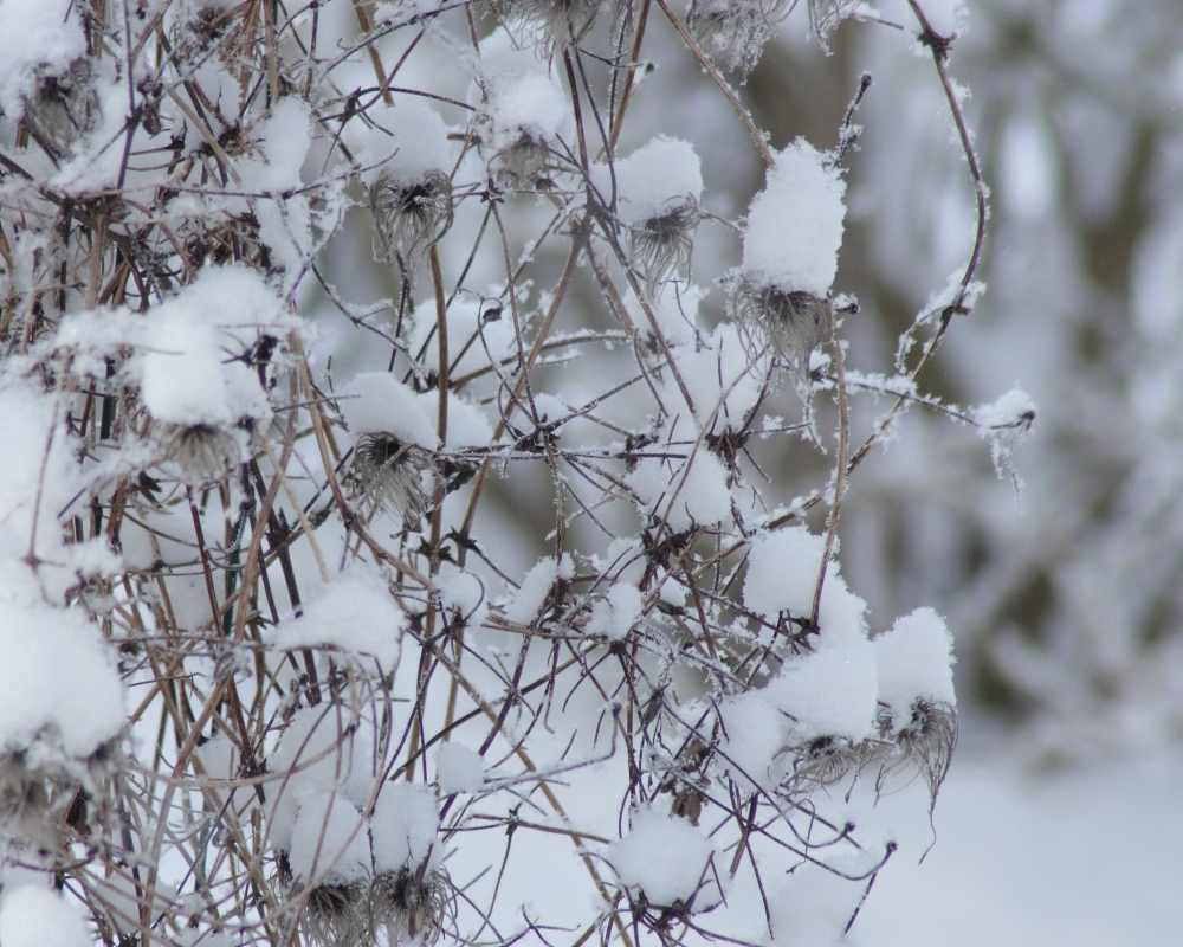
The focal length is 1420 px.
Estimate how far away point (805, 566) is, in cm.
56.5
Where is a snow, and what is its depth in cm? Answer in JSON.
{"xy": [796, 224], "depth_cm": 51.5}
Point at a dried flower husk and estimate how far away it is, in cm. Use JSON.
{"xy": [409, 218], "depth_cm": 56.4}
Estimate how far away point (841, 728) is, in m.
0.524
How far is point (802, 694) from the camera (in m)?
0.535
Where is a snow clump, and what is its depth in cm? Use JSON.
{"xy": [665, 861], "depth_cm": 53.6}
